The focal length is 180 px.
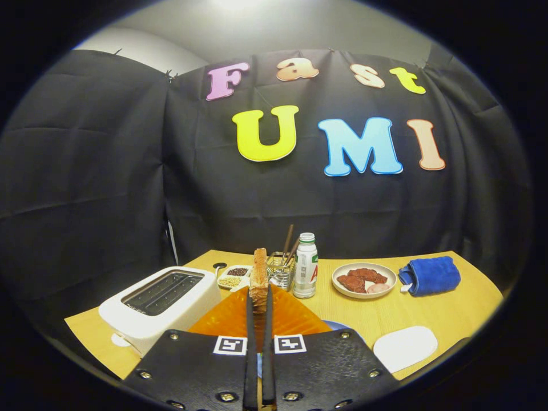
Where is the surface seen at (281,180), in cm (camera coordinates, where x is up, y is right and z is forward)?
(12.5, 3.2, 78.8)

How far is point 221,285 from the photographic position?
0.479 meters

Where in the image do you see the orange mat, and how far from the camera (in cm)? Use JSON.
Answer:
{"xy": [224, 319], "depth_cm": 8.2}

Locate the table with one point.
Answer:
[401,311]

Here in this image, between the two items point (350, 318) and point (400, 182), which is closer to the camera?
point (350, 318)

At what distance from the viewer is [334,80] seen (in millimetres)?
667

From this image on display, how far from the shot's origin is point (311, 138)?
748 millimetres

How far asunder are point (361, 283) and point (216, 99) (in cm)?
115.1

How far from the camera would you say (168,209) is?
0.911 m

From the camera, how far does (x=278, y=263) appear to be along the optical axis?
55.9cm

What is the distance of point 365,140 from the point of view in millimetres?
681

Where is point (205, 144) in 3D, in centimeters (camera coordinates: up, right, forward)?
(35.1, -33.4, 82.6)

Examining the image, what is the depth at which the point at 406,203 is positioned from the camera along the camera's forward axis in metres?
0.659

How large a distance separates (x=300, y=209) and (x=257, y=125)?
19.35 inches

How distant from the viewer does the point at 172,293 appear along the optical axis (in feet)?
0.737

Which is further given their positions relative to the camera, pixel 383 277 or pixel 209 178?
pixel 209 178

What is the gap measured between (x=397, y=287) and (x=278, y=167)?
0.701 m

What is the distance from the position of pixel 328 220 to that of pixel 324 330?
0.717 m
